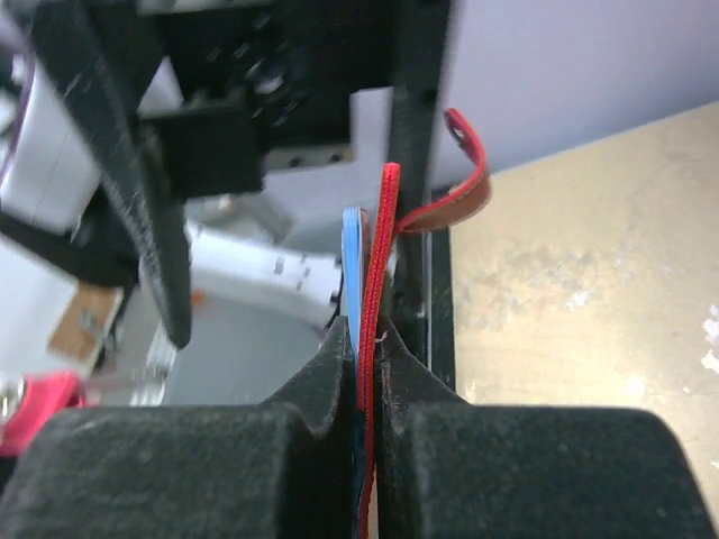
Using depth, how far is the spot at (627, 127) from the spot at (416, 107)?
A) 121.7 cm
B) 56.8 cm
B) 56.8 cm
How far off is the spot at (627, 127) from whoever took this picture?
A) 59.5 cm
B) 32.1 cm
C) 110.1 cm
A) 59.5 cm
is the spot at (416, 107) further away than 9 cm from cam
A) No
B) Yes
B) Yes
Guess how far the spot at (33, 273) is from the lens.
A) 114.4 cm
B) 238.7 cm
B) 238.7 cm
